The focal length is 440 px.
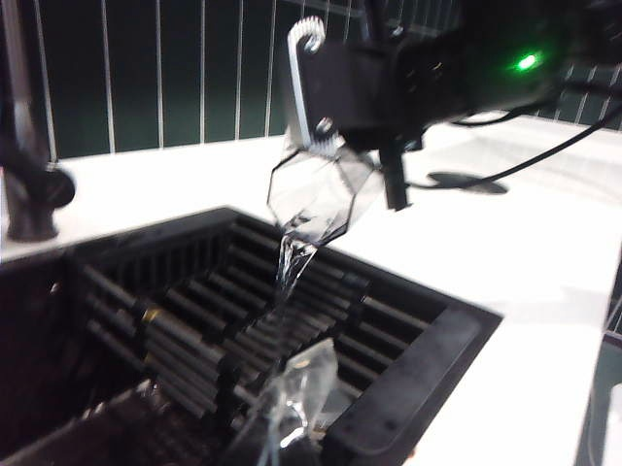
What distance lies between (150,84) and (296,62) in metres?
0.44

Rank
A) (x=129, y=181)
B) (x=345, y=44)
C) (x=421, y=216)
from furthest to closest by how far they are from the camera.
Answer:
(x=421, y=216)
(x=129, y=181)
(x=345, y=44)

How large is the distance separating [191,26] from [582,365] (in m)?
0.64

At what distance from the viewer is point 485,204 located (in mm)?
798

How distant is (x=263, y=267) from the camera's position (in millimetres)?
562

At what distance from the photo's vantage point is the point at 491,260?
0.57 m

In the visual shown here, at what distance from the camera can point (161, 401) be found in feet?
1.80

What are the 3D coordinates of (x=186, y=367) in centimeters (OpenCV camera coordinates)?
(-11.0, 11.0, 36.5)

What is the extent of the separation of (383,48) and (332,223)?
0.13 m

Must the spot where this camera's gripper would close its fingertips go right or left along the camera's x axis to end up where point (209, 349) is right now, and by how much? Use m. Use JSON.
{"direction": "left", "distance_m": 0.076}

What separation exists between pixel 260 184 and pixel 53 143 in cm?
31.3

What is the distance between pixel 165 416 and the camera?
530mm

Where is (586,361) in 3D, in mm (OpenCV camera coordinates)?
(232, 111, 386)

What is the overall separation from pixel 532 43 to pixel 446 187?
594 mm

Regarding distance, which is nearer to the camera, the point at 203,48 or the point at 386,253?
the point at 386,253

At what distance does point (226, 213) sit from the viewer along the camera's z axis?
59.7cm

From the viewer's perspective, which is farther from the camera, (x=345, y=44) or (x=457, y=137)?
(x=457, y=137)

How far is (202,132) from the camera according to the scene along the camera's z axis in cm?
71.6

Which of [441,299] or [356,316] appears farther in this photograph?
[356,316]

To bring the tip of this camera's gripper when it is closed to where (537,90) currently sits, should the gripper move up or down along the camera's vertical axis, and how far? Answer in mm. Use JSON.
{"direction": "up", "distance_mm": 121}

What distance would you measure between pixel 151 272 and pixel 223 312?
0.307ft

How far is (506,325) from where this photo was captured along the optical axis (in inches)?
16.77

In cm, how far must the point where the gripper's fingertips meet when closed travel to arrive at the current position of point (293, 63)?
20.7

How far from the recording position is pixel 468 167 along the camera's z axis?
106.0 cm

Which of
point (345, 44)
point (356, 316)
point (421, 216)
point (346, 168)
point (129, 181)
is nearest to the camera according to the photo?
point (345, 44)

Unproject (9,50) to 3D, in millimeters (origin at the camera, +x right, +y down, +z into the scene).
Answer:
(-283, -168, 402)

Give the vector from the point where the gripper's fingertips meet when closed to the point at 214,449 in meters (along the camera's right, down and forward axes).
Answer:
(-0.108, 0.204, 0.401)
